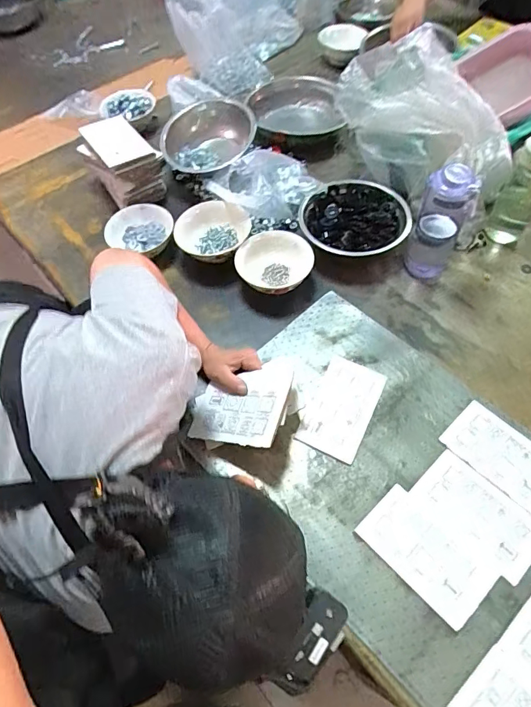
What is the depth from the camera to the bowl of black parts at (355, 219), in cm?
89.3
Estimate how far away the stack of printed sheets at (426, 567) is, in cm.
59.6
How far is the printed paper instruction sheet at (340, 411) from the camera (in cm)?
71.3
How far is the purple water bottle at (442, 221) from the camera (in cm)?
78.1
